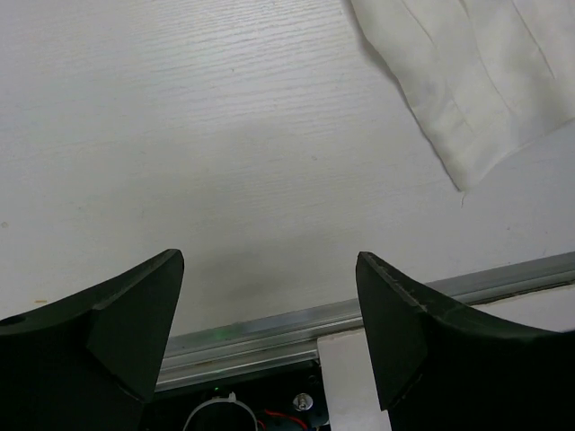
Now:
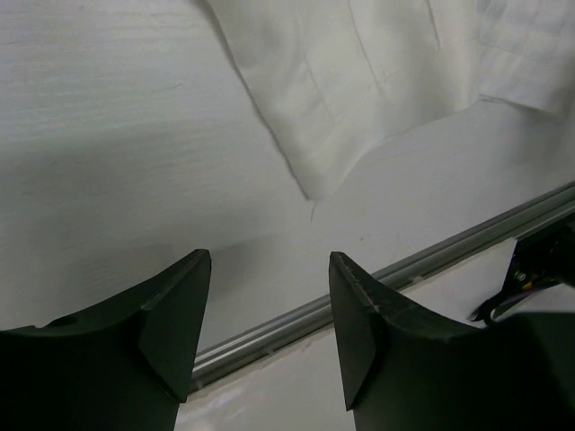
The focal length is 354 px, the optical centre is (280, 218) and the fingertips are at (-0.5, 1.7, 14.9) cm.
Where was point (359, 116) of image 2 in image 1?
[495, 130]
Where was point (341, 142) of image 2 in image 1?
[482, 148]
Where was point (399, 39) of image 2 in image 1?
[524, 78]
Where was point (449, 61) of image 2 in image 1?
[563, 86]
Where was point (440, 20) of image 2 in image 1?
[552, 61]
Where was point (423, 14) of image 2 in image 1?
[539, 59]
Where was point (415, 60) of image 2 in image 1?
[537, 89]
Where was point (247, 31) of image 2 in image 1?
[415, 86]
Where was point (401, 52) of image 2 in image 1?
[525, 86]
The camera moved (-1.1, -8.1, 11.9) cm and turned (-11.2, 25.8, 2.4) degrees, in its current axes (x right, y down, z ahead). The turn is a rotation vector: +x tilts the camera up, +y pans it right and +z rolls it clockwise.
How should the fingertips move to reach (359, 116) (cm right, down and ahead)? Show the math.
Match in image 1: (495, 130)
Lens distortion: small
Without the rotation = (495, 130) rotated by (11.2, -25.8, -2.4) degrees = (316, 65)
Parallax in y = 65 − 116 = -51 px
Pixels from centre = 65 − 218 = -153 px
Depth = (focal length × move down − pixels from centre × move ahead) ÷ parallax = (354 × (-8.1) − (-153) × 11.9) ÷ (-51) = (-2867.4 − (-1820.7)) ÷ (-51) = -1046.7 ÷ (-51) = 20.5 cm
Right of the camera = (x − centre x) × depth ÷ focal length = (359 − 280) × 20.5 ÷ 354 = 4.6 cm
Down from the camera = (y − centre y) × depth ÷ focal length = (116 − 218) × 20.5 ÷ 354 = -5.9 cm
From the fingertips = (right, down, depth) − fingertips = (4.6, -5.9, 20.5) − (-0.5, 1.7, 14.9) = (5.1, -7.6, 5.6) cm
Would closing now pinch that exact spot? no
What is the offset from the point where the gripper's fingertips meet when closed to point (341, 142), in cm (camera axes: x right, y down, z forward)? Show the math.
Match in image 1: (482, 148)
Lens distortion: small
Without the rotation = (482, 148) rotated by (11.2, -25.8, -2.4) degrees = (305, 81)
Parallax in y = 81 − 142 = -61 px
Pixels from centre = 81 − 218 = -137 px
Depth = (focal length × move down − pixels from centre × move ahead) ÷ parallax = (354 × (-8.1) − (-137) × 11.9) ÷ (-61) = (-2867.4 − (-1630.3)) ÷ (-61) = -1237.1 ÷ (-61) = 20.3 cm
Right of the camera = (x − centre x) × depth ÷ focal length = (341 − 280) × 20.3 ÷ 354 = 3.5 cm
Down from the camera = (y − centre y) × depth ÷ focal length = (142 − 218) × 20.3 ÷ 354 = -4.4 cm
From the fingertips = (right, down, depth) − fingertips = (3.5, -4.4, 20.3) − (-0.5, 1.7, 14.9) = (4.0, -6.1, 5.4) cm
Would closing now pinch that exact spot? no
